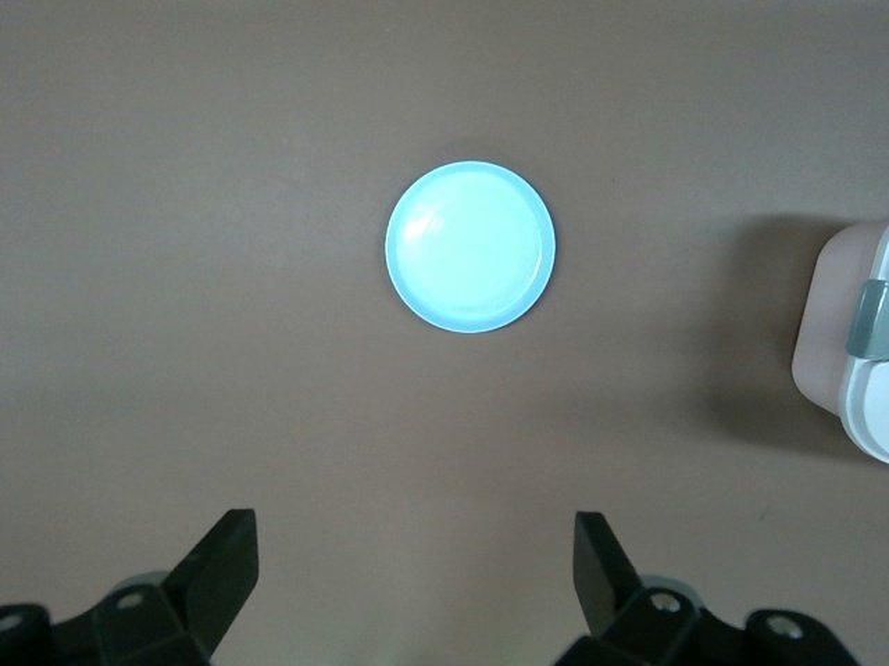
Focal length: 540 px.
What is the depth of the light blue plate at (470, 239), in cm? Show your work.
True size ≈ 18.5 cm
Edges: (410, 307), (530, 187)
Size in pixels = √((530 - 410)² + (307 - 187)²) = 170 px
Depth = focal length · true size / size in pixels = 540 · 18.5 / 170 = 58.8 cm
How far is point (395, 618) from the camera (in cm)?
67.5
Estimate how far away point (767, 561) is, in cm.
62.6
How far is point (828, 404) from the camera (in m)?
0.519
